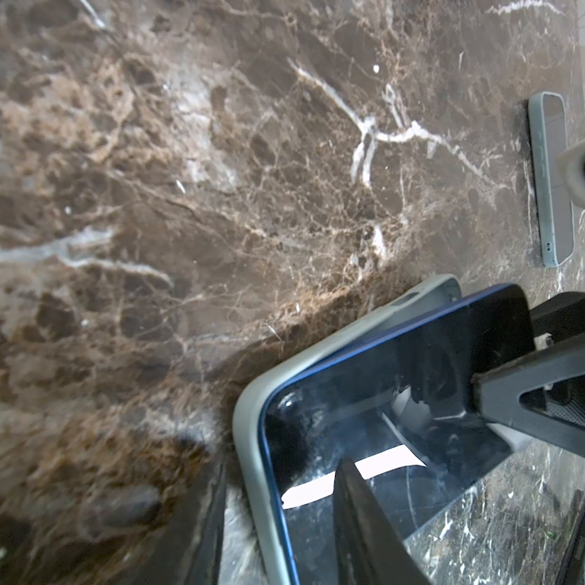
If you extend the line from the blue phone located at (378, 407) through the light-blue phone located at (547, 104) beyond the light-blue phone located at (547, 104), does it keep heading left or right horizontally? Right.
In the camera image, is it false that the light-blue phone located at (547, 104) isn't on the blue phone located at (378, 407)'s left? No.
